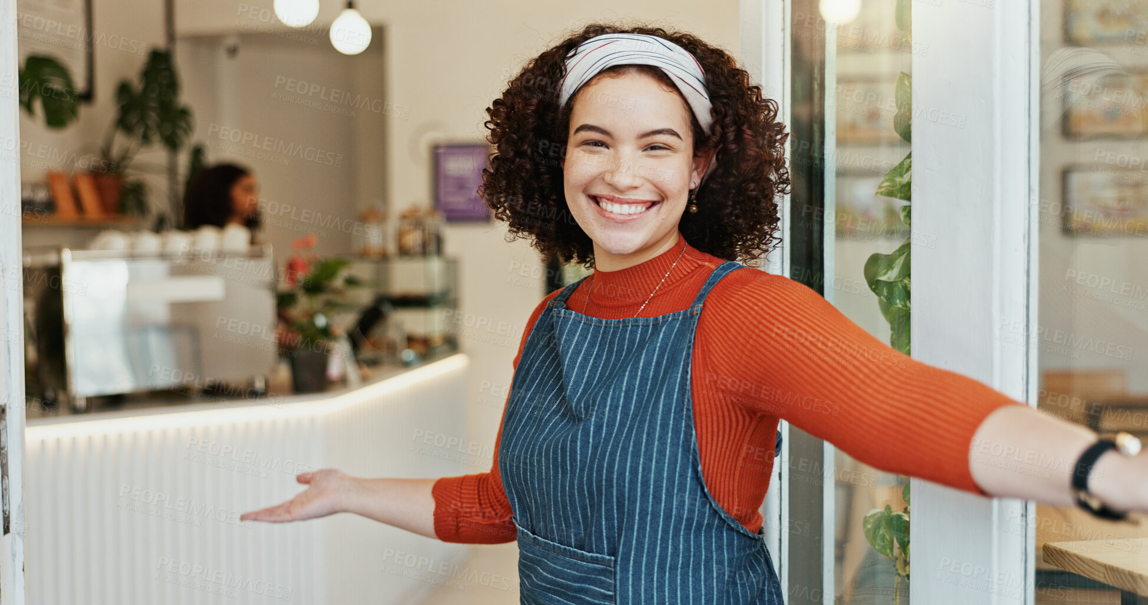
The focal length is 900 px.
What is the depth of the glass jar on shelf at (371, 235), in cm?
428.9
